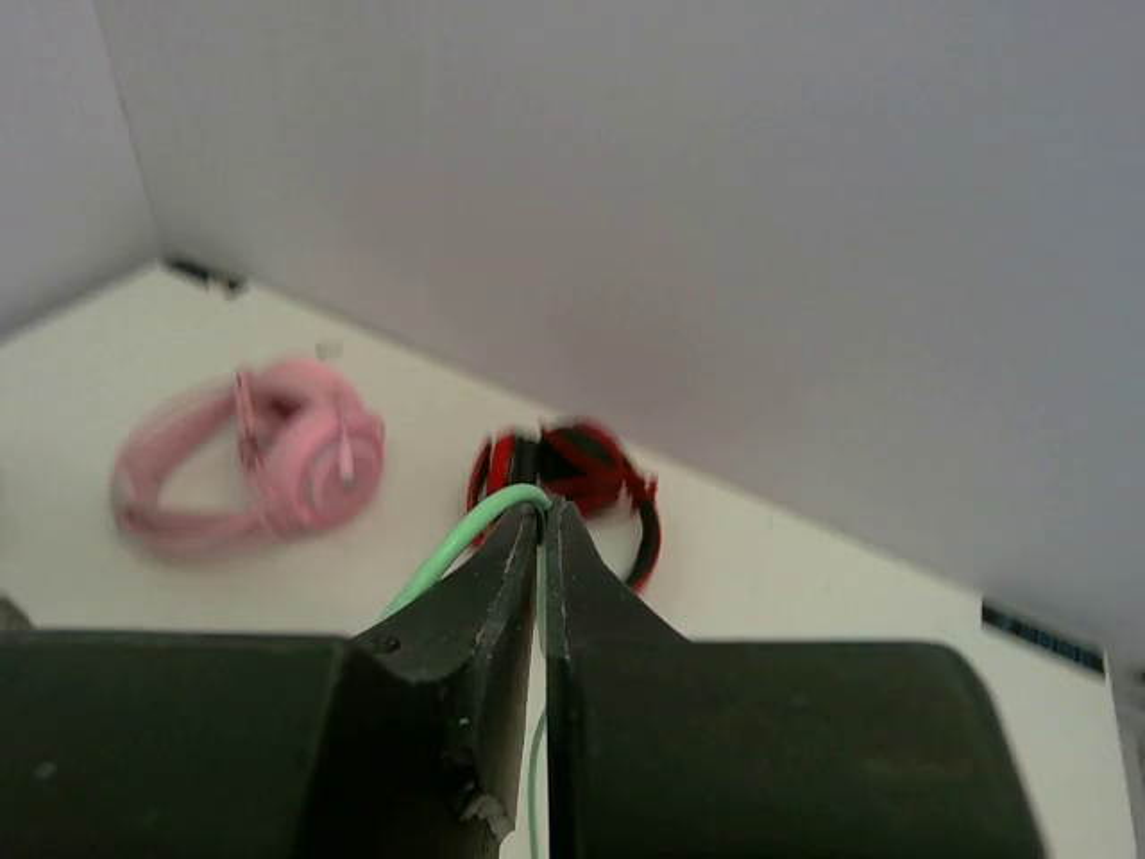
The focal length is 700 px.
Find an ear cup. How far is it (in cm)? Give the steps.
Pixel: (308, 493)
Endpoints: (316, 530), (328, 409)
Apparent size = √((328 - 316)² + (530 - 409)²) = 122 px
Real size ≈ 10.3 cm
Depth = focal length · real size / apparent size = 700 · 10.3 / 122 = 59.1 cm
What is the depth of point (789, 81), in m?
0.491
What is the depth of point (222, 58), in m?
0.676
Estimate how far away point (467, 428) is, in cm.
72.1
